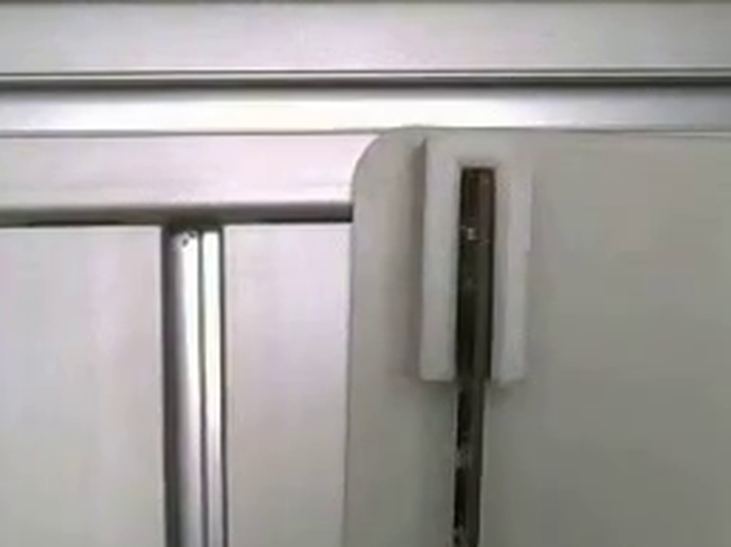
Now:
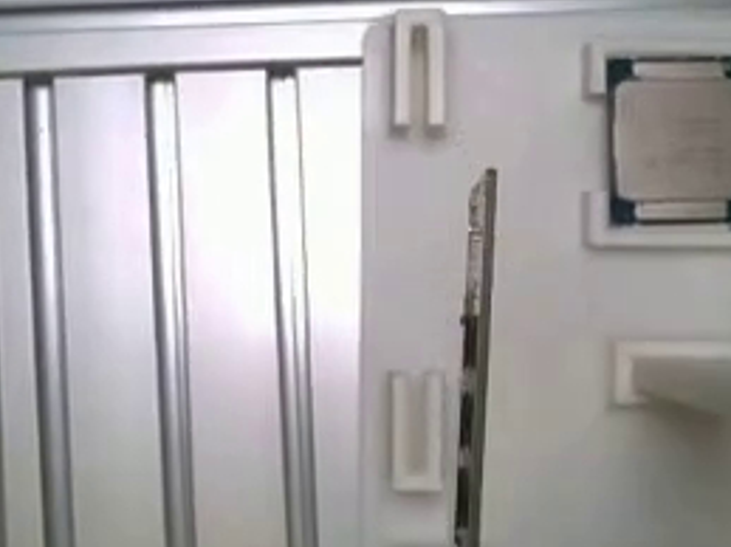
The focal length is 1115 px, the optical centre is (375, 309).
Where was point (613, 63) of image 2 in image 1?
out of view
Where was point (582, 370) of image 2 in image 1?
out of view
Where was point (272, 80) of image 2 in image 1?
[173, 245]
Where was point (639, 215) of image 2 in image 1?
out of view
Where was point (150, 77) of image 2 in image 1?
out of view
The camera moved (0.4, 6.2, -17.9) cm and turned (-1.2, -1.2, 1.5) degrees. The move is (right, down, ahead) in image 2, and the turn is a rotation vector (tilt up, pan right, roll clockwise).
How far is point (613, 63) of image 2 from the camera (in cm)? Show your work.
Match in image 1: out of view, so can't triangulate
Depth by eye ~ 34.6 cm
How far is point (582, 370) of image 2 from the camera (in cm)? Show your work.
Match in image 1: out of view, so can't triangulate
Depth by eye ~ 35.5 cm
